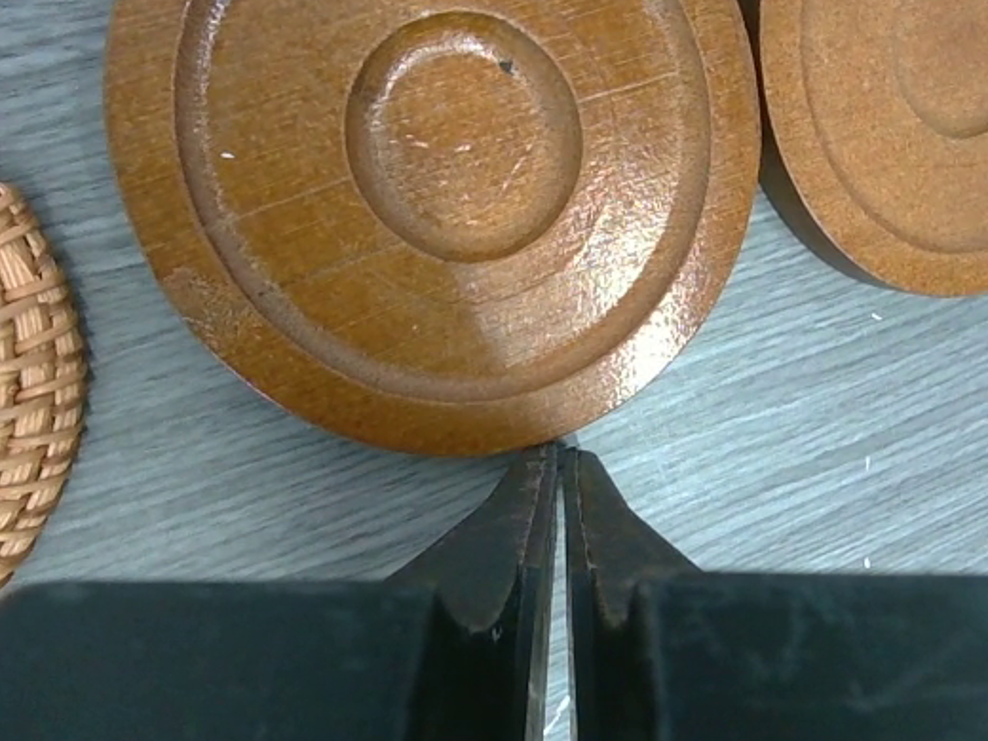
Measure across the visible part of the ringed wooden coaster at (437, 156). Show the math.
Physical span ≈ 10.6 cm
Opposite edges: (122, 184), (755, 184)
Span in pixels = 755 − 122 = 633 px
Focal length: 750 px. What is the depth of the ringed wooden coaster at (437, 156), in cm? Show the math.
Distance = focal length × physical span ÷ span in pixels = 750 × 10.6 ÷ 633 = 12.6 cm
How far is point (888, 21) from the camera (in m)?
0.15
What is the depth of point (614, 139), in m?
0.13
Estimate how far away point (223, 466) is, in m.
0.13
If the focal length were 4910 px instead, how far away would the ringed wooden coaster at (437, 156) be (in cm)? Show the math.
Distance = focal length × physical span ÷ span in pixels = 4910 × 10.6 ÷ 633 = 82.2 cm
